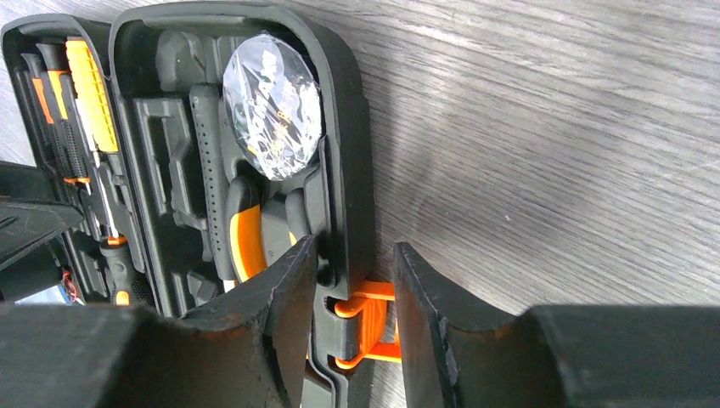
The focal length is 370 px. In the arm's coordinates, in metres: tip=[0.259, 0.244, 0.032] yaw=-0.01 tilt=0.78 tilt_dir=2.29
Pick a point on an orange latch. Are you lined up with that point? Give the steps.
Orange latch: at (371, 297)
Where the gripper would land, going straight down: (354, 246)
Error right in the picture: about 0.008 m
Error up in the picture: about -0.021 m
Picture right, in the arm's axes = (cos(yaw), sin(yaw)) = (cos(-0.01), sin(-0.01)) = (1.000, -0.010)
Picture up, in the arm's axes = (-sin(yaw), cos(yaw)) = (0.010, 1.000)
Move = error right * picture right + error up * picture up = 0.008 * (1.000, -0.010) + (-0.021) * (0.010, 1.000) = (0.008, -0.021) m
New position = tip + move = (0.259, 0.244) + (0.008, -0.021) = (0.267, 0.223) m
Length of the move = sqrt(0.008^2 + (-0.021)^2) = 0.022 m
Lined up (within 0.02 m)? 0.022 >= 0.02, so no
